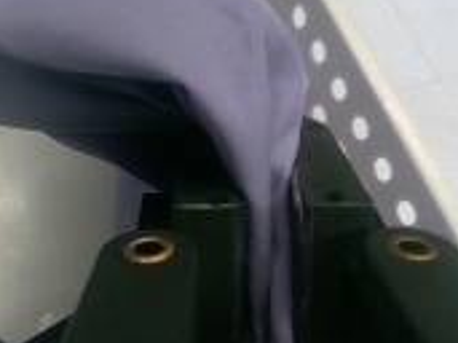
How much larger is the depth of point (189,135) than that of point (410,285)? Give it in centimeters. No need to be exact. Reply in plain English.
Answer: Depth difference is 4 cm.
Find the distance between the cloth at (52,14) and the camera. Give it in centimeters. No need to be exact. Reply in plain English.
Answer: Roughly 9 cm.
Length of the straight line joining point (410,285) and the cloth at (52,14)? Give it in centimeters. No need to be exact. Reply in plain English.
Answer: Straight line: 7 cm.
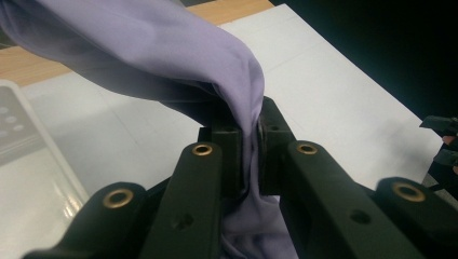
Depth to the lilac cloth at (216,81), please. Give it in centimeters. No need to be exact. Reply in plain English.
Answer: I'd say 9 cm.
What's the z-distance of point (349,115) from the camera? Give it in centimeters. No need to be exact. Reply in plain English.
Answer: Maybe 47 cm.
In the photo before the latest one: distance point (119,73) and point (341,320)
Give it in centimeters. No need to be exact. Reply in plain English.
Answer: ~5 cm
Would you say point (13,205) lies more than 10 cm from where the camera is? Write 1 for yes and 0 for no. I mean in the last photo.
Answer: 1
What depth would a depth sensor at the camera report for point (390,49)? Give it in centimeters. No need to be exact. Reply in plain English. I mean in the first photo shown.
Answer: Somewhere near 30 cm.
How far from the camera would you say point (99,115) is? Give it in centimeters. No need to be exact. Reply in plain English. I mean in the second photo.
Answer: Roughly 32 cm from the viewpoint.
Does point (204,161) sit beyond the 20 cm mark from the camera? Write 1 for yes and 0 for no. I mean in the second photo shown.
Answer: 0
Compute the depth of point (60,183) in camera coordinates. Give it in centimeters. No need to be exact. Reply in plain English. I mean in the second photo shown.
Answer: About 26 cm from the camera.
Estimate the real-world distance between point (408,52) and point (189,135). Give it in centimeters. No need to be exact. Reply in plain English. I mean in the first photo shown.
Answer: Approximately 22 cm.
